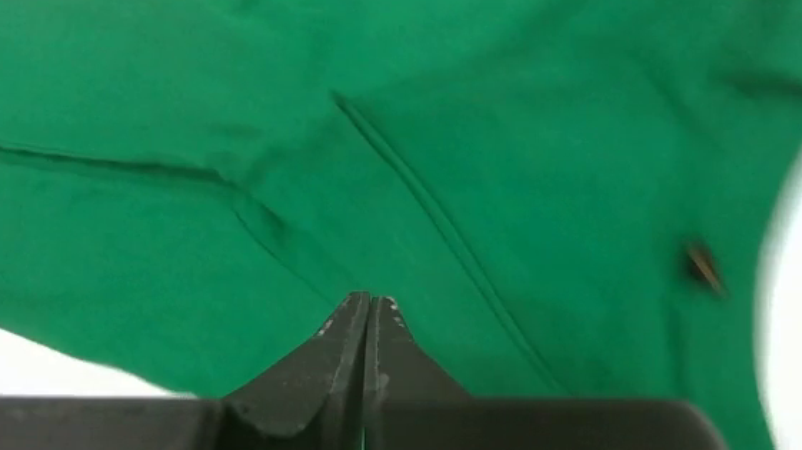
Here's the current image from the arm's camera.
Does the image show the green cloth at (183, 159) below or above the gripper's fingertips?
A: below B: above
B
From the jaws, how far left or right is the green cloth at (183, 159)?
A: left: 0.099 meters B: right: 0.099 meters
A
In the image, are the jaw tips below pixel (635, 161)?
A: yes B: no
A
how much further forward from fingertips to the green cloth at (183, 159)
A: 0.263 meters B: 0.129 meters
B
